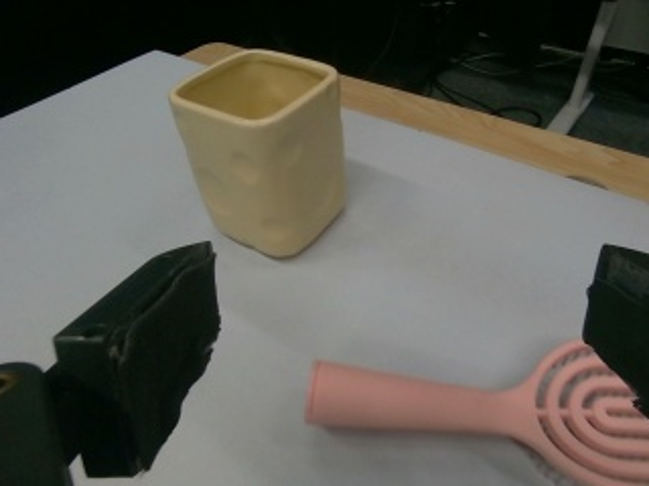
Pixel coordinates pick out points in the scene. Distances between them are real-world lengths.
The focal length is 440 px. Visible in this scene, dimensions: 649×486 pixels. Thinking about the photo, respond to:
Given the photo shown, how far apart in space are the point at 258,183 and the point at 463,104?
62.39 inches

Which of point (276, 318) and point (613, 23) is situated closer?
point (276, 318)

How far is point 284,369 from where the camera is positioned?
254 mm

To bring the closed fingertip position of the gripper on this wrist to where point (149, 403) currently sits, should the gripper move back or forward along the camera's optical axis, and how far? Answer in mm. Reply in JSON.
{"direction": "back", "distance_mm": 42}

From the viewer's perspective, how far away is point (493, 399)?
0.203 metres

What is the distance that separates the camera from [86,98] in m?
0.516

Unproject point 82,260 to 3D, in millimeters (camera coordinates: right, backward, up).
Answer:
(-175, -332, -13)

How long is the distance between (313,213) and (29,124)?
1.208 ft

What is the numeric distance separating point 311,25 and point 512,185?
1448mm

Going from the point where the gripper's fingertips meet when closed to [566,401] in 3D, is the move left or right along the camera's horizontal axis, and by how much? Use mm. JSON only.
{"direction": "right", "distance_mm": 96}

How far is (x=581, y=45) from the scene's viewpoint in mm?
1565

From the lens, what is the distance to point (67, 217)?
36.8cm

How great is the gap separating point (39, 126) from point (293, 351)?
15.58 inches

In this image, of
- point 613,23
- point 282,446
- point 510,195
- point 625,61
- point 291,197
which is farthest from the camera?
point 625,61

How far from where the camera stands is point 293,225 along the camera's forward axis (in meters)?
0.288

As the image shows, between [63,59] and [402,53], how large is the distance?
1128mm

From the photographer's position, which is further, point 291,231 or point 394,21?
point 394,21

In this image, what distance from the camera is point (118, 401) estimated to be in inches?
2.50

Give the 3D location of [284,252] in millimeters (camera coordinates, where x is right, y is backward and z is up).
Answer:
(-26, -302, -6)

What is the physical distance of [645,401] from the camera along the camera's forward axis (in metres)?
0.073

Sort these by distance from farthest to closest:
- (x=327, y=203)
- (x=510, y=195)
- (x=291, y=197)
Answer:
(x=510, y=195)
(x=327, y=203)
(x=291, y=197)

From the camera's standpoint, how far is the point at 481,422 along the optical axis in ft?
0.655

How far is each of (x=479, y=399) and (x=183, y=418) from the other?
153 millimetres

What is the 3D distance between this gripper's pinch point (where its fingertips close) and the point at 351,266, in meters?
0.192

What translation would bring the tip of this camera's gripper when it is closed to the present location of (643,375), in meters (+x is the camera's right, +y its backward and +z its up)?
(0.039, 0.038, -0.017)

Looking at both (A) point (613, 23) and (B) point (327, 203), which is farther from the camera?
(A) point (613, 23)

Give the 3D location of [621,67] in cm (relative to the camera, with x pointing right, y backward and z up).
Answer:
(123.2, -172.9, 72.8)
